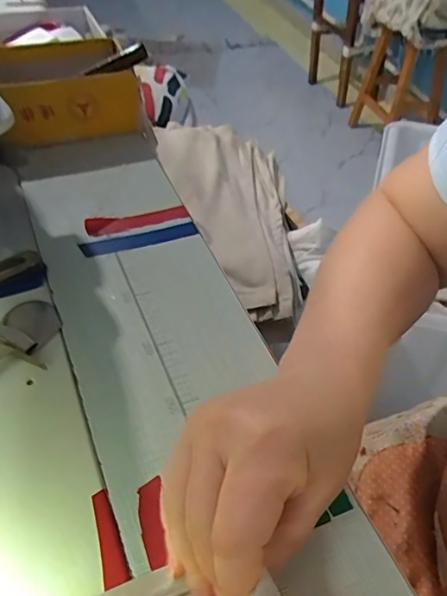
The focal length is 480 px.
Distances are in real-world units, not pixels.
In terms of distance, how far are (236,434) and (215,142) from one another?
758 millimetres

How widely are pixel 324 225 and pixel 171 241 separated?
1.227ft

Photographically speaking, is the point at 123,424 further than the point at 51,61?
No

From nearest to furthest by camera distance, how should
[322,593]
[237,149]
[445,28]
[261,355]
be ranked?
[322,593] < [261,355] < [237,149] < [445,28]

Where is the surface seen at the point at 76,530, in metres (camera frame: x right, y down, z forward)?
(-0.074, 0.120, 0.232)

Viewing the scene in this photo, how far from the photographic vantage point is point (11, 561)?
0.719ft

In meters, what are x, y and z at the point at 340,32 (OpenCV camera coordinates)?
(0.557, -1.146, 2.490)

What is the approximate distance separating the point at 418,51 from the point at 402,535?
1.883m

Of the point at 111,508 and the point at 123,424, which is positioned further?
the point at 123,424

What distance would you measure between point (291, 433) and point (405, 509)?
26.4cm

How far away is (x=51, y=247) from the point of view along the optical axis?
39.3 cm

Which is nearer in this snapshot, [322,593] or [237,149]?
[322,593]

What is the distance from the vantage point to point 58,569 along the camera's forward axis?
0.215 m

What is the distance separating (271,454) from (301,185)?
186.8 centimetres

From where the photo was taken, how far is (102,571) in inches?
8.39

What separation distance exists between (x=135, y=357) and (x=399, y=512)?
25.8 centimetres

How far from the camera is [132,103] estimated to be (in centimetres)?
50.8

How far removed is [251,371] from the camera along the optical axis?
296 millimetres

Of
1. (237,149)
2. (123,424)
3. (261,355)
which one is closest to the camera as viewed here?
(123,424)

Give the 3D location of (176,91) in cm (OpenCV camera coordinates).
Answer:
(-9.9, -45.4, 129.9)

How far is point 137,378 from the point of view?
0.300 metres

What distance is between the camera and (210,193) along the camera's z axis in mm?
801

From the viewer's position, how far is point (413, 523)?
0.364 metres
